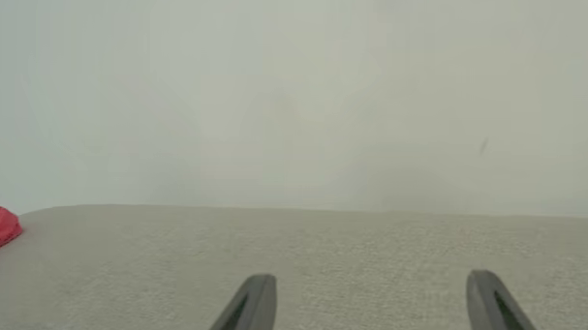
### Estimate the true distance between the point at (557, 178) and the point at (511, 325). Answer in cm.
44.7 centimeters or so.

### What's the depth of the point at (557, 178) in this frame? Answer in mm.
I'd say 467 millimeters.

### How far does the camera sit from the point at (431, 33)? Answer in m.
Looks like 0.496 meters.

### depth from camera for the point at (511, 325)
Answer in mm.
About 84 millimeters from the camera.

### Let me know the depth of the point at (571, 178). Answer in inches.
Around 18.1 inches.

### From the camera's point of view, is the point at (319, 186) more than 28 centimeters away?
Yes

